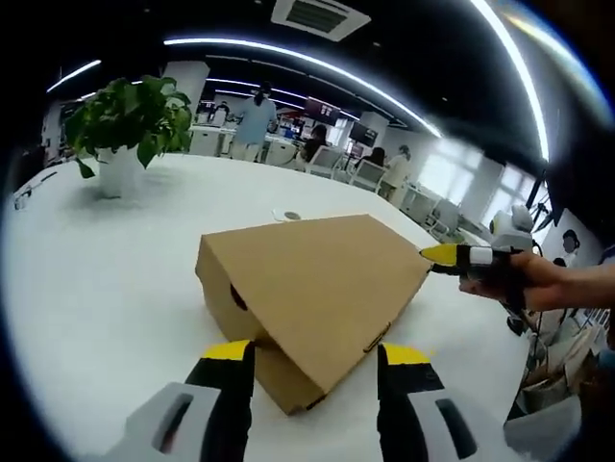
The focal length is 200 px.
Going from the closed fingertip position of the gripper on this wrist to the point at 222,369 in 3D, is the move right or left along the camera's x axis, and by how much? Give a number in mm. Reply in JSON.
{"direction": "left", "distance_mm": 37}

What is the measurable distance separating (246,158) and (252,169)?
2.030 metres

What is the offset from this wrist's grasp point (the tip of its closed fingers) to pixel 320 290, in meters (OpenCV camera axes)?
(0.005, -0.020, 0.029)

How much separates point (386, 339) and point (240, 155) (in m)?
2.768

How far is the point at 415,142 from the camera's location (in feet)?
14.137

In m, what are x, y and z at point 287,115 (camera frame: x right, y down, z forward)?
(-0.873, -4.060, 5.052)

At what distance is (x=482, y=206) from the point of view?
10.298 feet

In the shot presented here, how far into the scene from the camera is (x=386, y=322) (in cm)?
14.4

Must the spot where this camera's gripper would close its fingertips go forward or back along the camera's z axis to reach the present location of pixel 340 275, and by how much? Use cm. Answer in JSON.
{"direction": "forward", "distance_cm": 5.4}

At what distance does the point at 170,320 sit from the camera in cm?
16.6

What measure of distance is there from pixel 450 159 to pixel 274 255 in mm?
5169

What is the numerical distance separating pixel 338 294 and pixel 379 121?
6072 millimetres

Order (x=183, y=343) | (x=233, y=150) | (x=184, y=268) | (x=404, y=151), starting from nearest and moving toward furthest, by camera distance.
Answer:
(x=183, y=343)
(x=184, y=268)
(x=233, y=150)
(x=404, y=151)

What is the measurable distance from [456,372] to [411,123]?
5729mm

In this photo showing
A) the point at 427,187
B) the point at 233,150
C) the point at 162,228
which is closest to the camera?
the point at 162,228

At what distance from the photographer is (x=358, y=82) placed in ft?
9.661

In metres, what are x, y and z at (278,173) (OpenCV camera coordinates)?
(-0.165, -0.326, 0.808)

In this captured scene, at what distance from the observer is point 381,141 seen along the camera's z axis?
202.22 inches

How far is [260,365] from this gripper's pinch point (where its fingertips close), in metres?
0.053

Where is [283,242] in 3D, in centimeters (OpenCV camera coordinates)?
(-3.2, -0.8, 19.3)

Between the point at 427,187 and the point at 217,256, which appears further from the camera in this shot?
the point at 427,187

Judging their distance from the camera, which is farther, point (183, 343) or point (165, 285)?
point (165, 285)

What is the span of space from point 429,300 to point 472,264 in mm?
197

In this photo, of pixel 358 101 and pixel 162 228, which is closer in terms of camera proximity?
pixel 162 228

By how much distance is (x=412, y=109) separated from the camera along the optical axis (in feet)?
10.811

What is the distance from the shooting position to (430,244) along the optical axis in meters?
0.713

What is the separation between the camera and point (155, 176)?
43.8 cm
